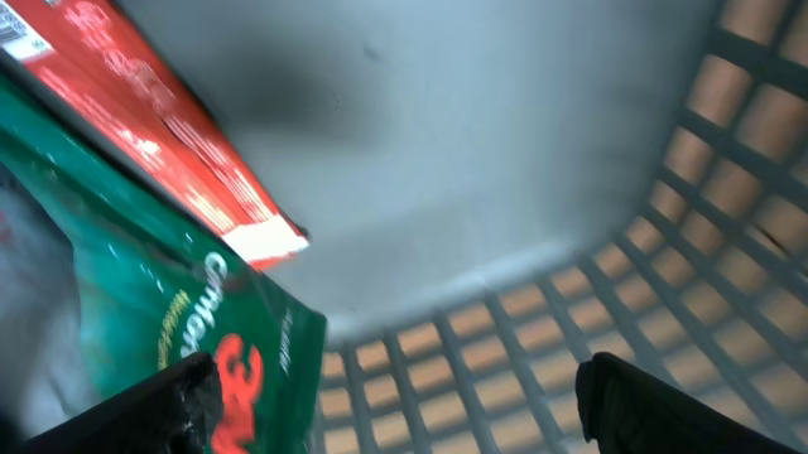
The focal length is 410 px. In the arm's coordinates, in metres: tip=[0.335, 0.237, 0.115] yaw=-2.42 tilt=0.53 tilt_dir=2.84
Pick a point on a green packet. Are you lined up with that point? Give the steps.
Green packet: at (178, 300)
Where the gripper would land: (329, 127)
Offset right in the image: about -0.064 m
Offset up in the image: about -0.030 m
Image right, in the arm's axes = (cos(yaw), sin(yaw)) = (cos(-2.42), sin(-2.42)) = (-0.751, -0.661)
Image up, in the arm's axes = (-sin(yaw), cos(yaw)) = (0.661, -0.751)
Move = offset right * image right + offset up * image up = -0.064 * (-0.751, -0.661) + (-0.030) * (0.661, -0.751) = (0.028, 0.065) m
Goal = tip + move = (0.335, 0.237) + (0.028, 0.065) = (0.363, 0.302) m
Distance to move = sqrt(0.028^2 + 0.065^2) = 0.071 m
Lined up (within 0.02 m)? 0.071 >= 0.02, so no
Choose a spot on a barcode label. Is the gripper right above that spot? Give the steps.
Barcode label: at (23, 43)
Where the gripper would land: (329, 127)
Offset right in the image: about -0.066 m
Offset up in the image: about 0.049 m
Image right, in the arm's axes = (cos(yaw), sin(yaw)) = (cos(-2.42), sin(-2.42)) = (-0.751, -0.661)
Image up, in the arm's axes = (-sin(yaw), cos(yaw)) = (0.661, -0.751)
Move = offset right * image right + offset up * image up = -0.066 * (-0.751, -0.661) + 0.049 * (0.661, -0.751) = (0.082, 0.007) m
Goal = tip + move = (0.335, 0.237) + (0.082, 0.007) = (0.417, 0.244) m
Distance to move = sqrt(0.082^2 + 0.007^2) = 0.082 m
Lined up (within 0.02 m)? 0.082 >= 0.02, so no
